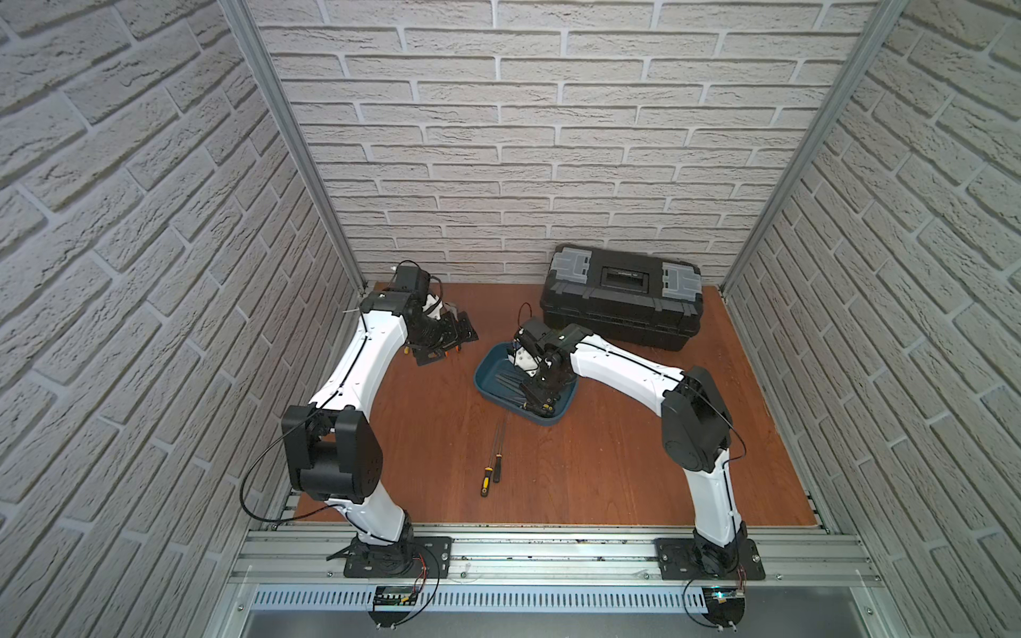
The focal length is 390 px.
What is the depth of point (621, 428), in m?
0.93
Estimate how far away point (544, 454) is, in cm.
89.6
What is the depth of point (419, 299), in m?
0.70
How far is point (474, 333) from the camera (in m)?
0.77
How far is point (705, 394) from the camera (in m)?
0.54
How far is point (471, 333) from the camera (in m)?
0.77
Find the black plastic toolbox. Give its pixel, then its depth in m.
(630, 299), 0.972 m
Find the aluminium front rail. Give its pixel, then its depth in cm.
(513, 570), 74.5 cm
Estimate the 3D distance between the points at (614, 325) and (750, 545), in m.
0.54
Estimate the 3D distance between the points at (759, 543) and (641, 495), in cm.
24.4
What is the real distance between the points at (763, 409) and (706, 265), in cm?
47.1
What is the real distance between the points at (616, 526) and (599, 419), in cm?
23.4
